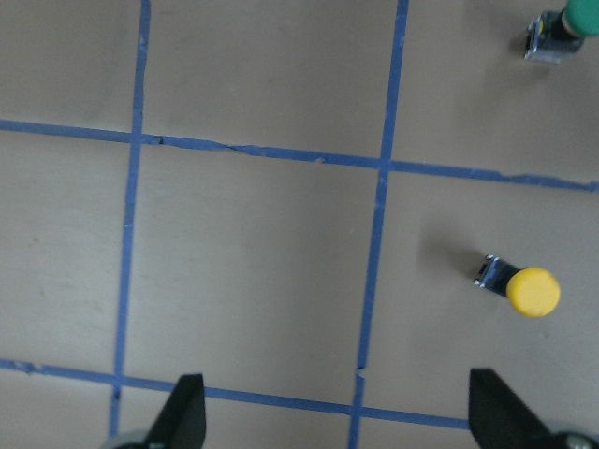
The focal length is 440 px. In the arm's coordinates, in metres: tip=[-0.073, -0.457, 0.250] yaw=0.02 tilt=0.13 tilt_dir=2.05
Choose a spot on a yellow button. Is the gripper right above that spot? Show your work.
Yellow button: pixel (533, 292)
Going straight down, the gripper lands at: (330, 285)
Gap right in the picture ≈ 0.154 m
Gap up in the picture ≈ 0.003 m
Picture right, in the arm's axes = (cos(yaw), sin(yaw)) = (cos(0.02), sin(0.02)) = (1.000, 0.020)
Picture up, in the arm's axes = (-sin(yaw), cos(yaw)) = (-0.020, 1.000)
Move = gap right × picture right + gap up × picture up = 0.154 × (1.000, 0.020) + 0.003 × (-0.020, 1.000) = (0.154, 0.006) m
New position = tip + move = (-0.073, -0.457) + (0.154, 0.006) = (0.081, -0.451) m
Distance to move = √(0.154² + 0.006²) = 0.154 m
Lined up (within 0.02 m)? 0.154 ≥ 0.02, so no
